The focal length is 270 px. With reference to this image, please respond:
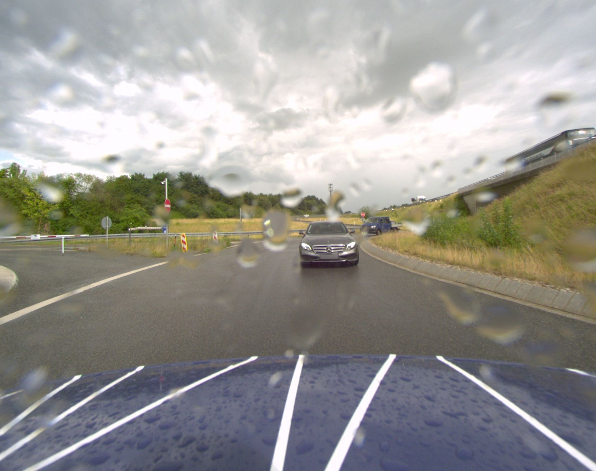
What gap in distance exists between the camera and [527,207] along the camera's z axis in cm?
1296

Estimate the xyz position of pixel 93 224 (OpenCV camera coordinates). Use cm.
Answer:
(-2348, -137, 3139)

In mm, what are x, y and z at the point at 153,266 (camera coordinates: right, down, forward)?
(-5412, 1160, 10301)

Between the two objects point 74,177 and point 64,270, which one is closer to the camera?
point 64,270

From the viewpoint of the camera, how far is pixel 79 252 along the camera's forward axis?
15297mm

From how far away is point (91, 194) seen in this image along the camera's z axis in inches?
1337

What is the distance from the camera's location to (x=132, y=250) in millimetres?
15537

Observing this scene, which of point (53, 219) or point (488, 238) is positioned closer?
point (488, 238)

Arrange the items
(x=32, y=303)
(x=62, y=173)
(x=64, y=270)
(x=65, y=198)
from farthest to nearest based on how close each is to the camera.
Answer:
(x=62, y=173) > (x=65, y=198) > (x=64, y=270) > (x=32, y=303)

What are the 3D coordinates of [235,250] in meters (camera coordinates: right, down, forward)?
(-3.66, 0.83, 15.92)

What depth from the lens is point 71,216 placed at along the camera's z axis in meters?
31.7

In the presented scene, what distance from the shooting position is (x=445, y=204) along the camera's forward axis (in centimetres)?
5148

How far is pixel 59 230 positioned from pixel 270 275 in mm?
33361

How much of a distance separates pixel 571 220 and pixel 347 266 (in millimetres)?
7949

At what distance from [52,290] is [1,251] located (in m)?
14.7

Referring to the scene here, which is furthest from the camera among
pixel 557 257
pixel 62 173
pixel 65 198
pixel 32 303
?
pixel 62 173

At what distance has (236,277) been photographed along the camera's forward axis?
7826 millimetres

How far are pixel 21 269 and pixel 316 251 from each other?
10.2 meters

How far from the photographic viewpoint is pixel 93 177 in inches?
1379

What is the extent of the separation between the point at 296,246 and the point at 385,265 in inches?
335

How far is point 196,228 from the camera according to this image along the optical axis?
48.6m

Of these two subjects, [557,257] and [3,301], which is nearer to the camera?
[3,301]

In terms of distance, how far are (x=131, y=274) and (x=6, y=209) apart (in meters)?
33.0
